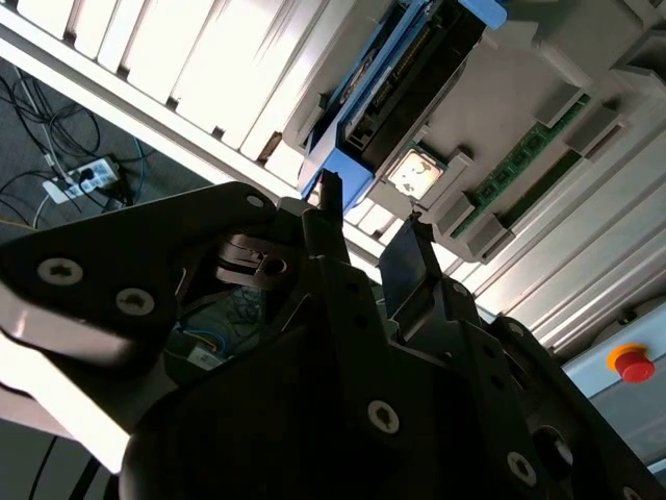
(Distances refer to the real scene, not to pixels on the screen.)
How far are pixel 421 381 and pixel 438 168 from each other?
257 mm

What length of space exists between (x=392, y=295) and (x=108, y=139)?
1.26 metres

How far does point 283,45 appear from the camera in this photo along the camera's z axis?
0.954 feet

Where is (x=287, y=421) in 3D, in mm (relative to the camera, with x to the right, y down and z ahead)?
(-7, 28, 66)

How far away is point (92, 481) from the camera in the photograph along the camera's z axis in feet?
2.31

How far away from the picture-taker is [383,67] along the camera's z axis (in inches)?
6.84

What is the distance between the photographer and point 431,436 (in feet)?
0.24

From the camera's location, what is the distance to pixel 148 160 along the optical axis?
1195 millimetres

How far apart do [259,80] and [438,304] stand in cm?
24.9

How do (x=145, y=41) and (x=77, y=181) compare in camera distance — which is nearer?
(x=145, y=41)

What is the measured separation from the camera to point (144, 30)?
287 millimetres

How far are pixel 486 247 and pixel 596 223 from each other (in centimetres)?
11.0

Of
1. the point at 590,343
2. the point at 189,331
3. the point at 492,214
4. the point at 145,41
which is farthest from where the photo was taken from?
the point at 189,331

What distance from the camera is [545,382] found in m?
0.10

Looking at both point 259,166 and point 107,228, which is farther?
point 259,166

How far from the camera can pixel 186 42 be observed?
290 millimetres

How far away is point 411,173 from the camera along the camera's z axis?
317 millimetres

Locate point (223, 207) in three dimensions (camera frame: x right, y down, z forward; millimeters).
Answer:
(-26, -10, 100)

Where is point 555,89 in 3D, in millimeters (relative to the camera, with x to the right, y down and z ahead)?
(161, -114, 294)

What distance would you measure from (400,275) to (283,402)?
7.9 centimetres

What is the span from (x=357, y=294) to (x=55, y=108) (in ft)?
4.40

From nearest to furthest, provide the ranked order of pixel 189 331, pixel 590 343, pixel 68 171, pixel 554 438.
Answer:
1. pixel 554 438
2. pixel 590 343
3. pixel 68 171
4. pixel 189 331

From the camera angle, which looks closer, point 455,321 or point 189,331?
point 455,321
